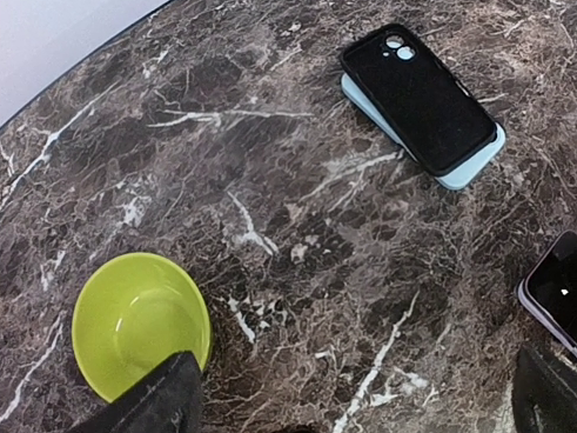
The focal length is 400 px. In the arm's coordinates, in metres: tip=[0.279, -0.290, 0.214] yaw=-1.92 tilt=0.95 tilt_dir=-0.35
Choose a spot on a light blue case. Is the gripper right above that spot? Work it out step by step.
Light blue case: at (458, 178)
Where the gripper would land: (355, 378)
Gap right in the picture: about 0.088 m
Gap up in the picture: about 0.156 m
Picture right, in the arm's axes = (cos(yaw), sin(yaw)) = (cos(-1.92), sin(-1.92)) = (-0.342, -0.940)
Picture up, in the arm's axes = (-sin(yaw), cos(yaw)) = (0.940, -0.342)
Move = gap right * picture right + gap up * picture up = 0.088 * (-0.342, -0.940) + 0.156 * (0.940, -0.342) = (0.117, -0.136) m
Goal = tip + move = (0.279, -0.290) + (0.117, -0.136) = (0.396, -0.426) m
Distance to move = sqrt(0.117^2 + (-0.136)^2) = 0.179 m
Lined up (within 0.02 m)? 0.179 >= 0.02, so no
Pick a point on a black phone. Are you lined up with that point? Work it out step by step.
Black phone: at (433, 113)
Where the gripper would land: (355, 378)
Gap right in the picture: about 0.070 m
Gap up in the picture: about 0.211 m
Picture right, in the arm's axes = (cos(yaw), sin(yaw)) = (cos(-1.92), sin(-1.92)) = (-0.342, -0.940)
Picture up, in the arm's axes = (-sin(yaw), cos(yaw)) = (0.940, -0.342)
Move = gap right * picture right + gap up * picture up = 0.070 * (-0.342, -0.940) + 0.211 * (0.940, -0.342) = (0.174, -0.138) m
Goal = tip + move = (0.279, -0.290) + (0.174, -0.138) = (0.453, -0.428) m
Distance to move = sqrt(0.174^2 + (-0.138)^2) = 0.222 m
Lined up (within 0.02 m)? 0.222 >= 0.02, so no
